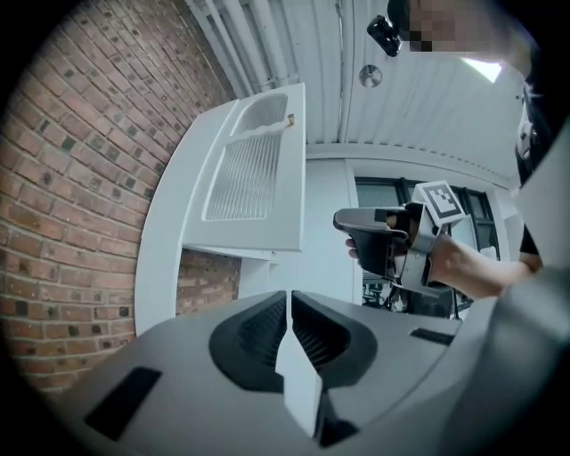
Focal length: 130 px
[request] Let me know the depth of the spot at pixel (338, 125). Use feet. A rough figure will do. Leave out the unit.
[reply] 5
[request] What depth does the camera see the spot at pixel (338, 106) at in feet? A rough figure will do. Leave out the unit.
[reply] 4
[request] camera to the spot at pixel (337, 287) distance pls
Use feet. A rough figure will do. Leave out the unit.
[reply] 4
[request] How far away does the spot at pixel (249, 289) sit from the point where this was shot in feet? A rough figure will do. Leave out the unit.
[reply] 3
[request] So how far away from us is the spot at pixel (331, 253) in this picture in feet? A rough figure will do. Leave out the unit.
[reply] 5
